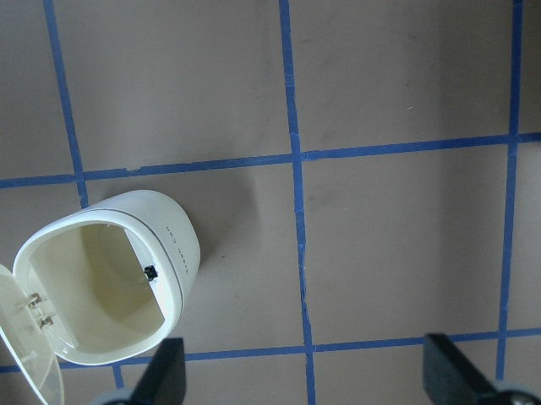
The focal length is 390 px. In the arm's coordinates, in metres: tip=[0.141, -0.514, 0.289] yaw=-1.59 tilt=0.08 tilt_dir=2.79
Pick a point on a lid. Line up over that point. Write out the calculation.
Lid: at (30, 349)
Where the gripper would land: (289, 212)
Offset right in the picture ≈ -0.200 m
Offset up in the picture ≈ -0.072 m
Picture right, in the arm's axes = (cos(yaw), sin(yaw)) = (cos(-1.59), sin(-1.59)) = (-0.019, -1.000)
Picture up, in the arm's axes = (-sin(yaw), cos(yaw)) = (1.000, -0.019)
Move = offset right × picture right + offset up × picture up = -0.200 × (-0.019, -1.000) + (-0.072) × (1.000, -0.019) = (-0.068, 0.201) m
Goal = tip + move = (0.141, -0.514) + (-0.068, 0.201) = (0.073, -0.313) m
Distance to move = √((-0.068)² + 0.201²) = 0.212 m
Lined up before the move (within 0.02 m)? 0.212 ≥ 0.02, so no
